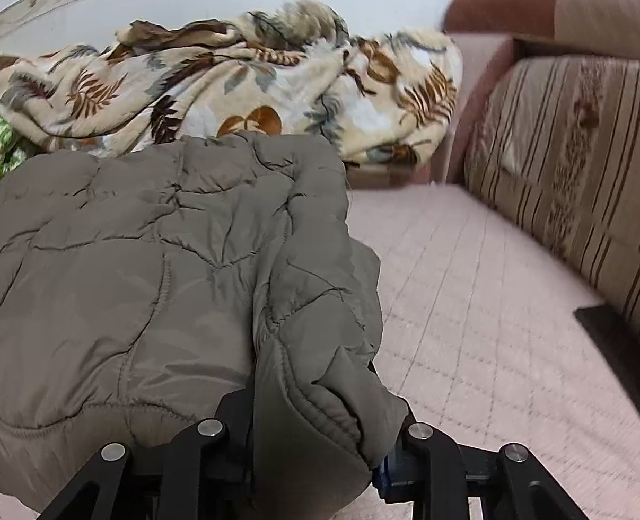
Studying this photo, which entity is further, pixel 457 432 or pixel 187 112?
pixel 187 112

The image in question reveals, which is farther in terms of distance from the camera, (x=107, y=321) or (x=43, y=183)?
(x=43, y=183)

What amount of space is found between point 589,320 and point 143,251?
0.415 m

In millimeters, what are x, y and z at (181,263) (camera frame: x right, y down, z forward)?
(-73, 1, 160)

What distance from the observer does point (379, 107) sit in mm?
534

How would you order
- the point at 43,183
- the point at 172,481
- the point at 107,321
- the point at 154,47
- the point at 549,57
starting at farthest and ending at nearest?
the point at 154,47
the point at 549,57
the point at 43,183
the point at 107,321
the point at 172,481

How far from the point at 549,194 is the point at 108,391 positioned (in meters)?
0.552

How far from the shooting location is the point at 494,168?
0.511m

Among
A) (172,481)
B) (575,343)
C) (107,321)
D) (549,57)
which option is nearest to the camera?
(172,481)

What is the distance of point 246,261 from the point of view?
17.4 centimetres

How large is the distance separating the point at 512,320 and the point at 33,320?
0.368 metres

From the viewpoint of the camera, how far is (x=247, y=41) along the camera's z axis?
0.541m

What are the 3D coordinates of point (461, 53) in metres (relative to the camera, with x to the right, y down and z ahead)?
(0.301, -0.444, 0.545)

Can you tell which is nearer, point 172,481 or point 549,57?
point 172,481

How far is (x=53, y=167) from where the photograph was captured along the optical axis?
221 mm

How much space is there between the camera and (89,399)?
95mm

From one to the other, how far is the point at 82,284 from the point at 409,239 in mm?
353

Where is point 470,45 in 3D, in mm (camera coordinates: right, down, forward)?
(329, -475, 547)

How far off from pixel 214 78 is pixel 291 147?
33.4 centimetres

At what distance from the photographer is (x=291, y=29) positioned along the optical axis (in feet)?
1.838

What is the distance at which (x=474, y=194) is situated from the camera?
57.8cm

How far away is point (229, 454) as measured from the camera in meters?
0.065

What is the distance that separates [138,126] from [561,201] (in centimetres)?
66.7
